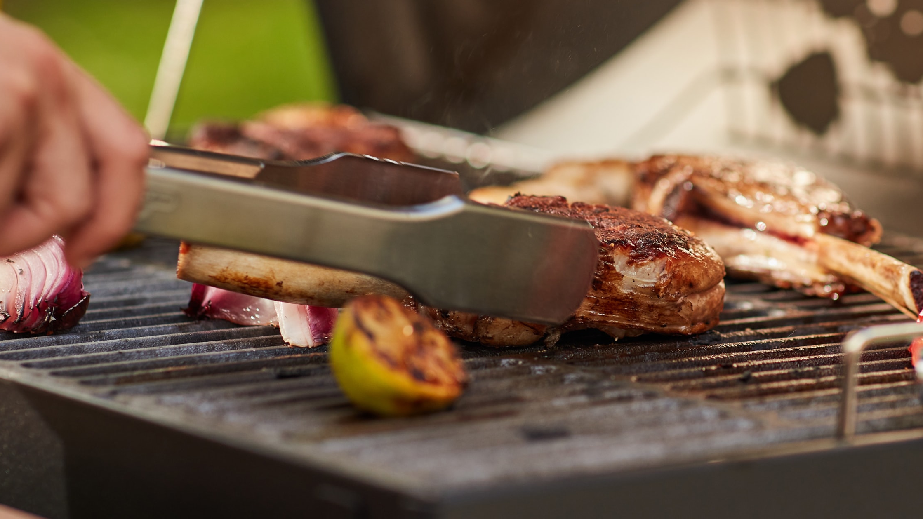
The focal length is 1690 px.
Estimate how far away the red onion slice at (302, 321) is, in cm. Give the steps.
Edges: (274, 305), (338, 313)
Real span ~ 8.5 cm
Span in pixels = sqrt((338 - 274)**2 + (313 - 305)**2) = 64 px
Depth = focal length * real span / span in pixels = 1690 * 8.5 / 64 = 224.5 cm
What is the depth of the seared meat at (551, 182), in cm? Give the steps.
Edges: (470, 191), (631, 195)
Real span ~ 28.5 cm
Span in pixels = sqrt((631 - 470)**2 + (195 - 191)**2) = 161 px
Depth = focal length * real span / span in pixels = 1690 * 28.5 / 161 = 299.2 cm
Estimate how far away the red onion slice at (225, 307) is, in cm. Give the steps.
Edges: (189, 299), (277, 319)
Real span ~ 12.5 cm
Span in pixels = sqrt((277 - 189)**2 + (319 - 299)**2) = 90 px
Depth = focal length * real span / span in pixels = 1690 * 12.5 / 90 = 234.7 cm
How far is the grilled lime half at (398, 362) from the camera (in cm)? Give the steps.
Edges: (329, 360), (462, 361)
Real span ~ 14.7 cm
Span in pixels = sqrt((462 - 329)**2 + (361 - 360)**2) = 133 px
Depth = focal length * real span / span in pixels = 1690 * 14.7 / 133 = 186.8 cm
